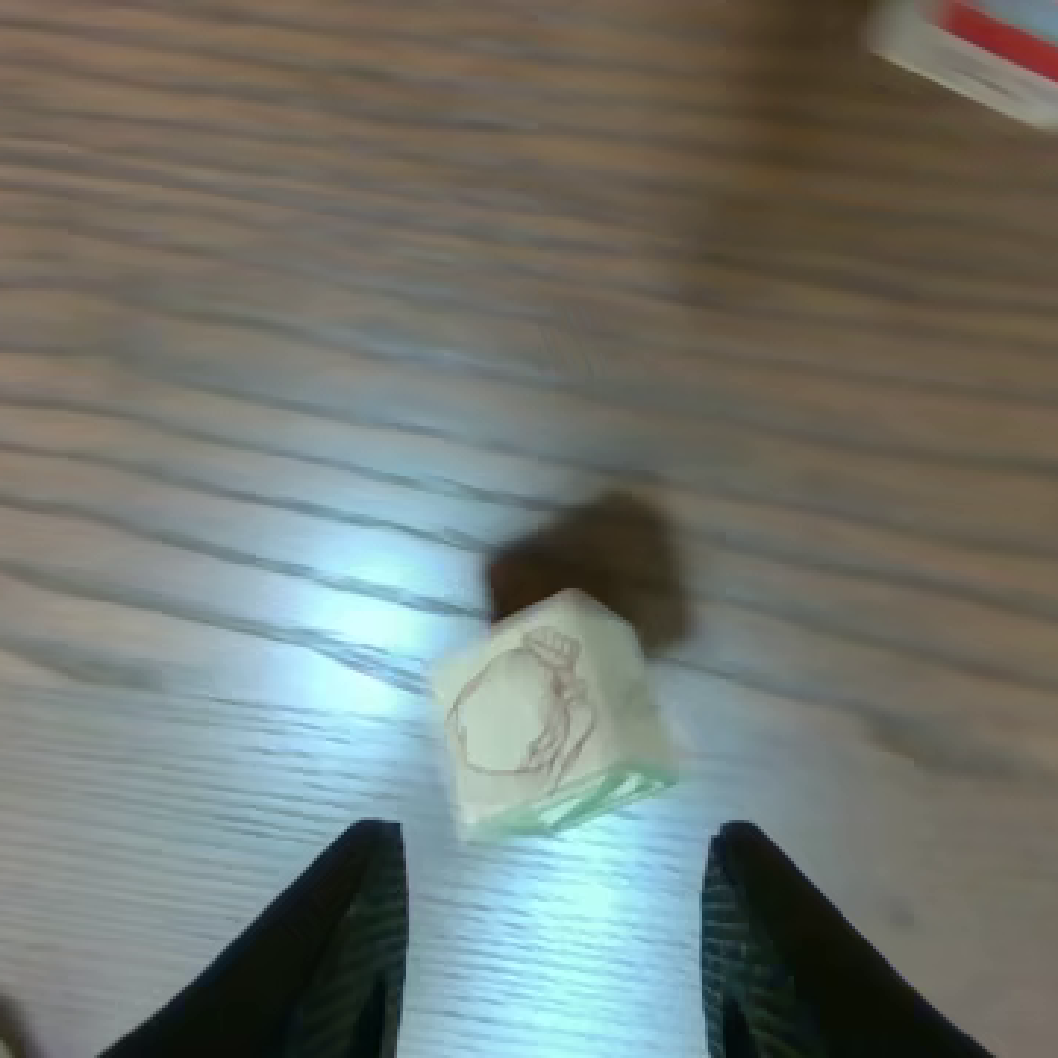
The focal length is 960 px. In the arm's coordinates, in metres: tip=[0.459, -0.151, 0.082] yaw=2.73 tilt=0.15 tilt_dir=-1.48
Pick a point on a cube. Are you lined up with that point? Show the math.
Cube: pixel (559, 750)
Going straight down, the gripper lands at: (575, 557)
Error right in the picture ≈ -0.001 m
Error up in the picture ≈ -0.019 m
Picture right, in the arm's axes = (cos(yaw), sin(yaw)) = (cos(2.73), sin(2.73)) = (-0.916, 0.400)
Picture up, in the arm's axes = (-sin(yaw), cos(yaw)) = (-0.400, -0.916)
Move = error right × picture right + error up × picture up = -0.001 × (-0.916, 0.400) + (-0.019) × (-0.400, -0.916) = (0.009, 0.017) m
Goal = tip + move = (0.459, -0.151) + (0.009, 0.017) = (0.468, -0.134) m
Length of the move = √(0.009² + 0.017²) = 0.019 m
Lined up (within 0.02 m)? 0.019 < 0.02, so yes
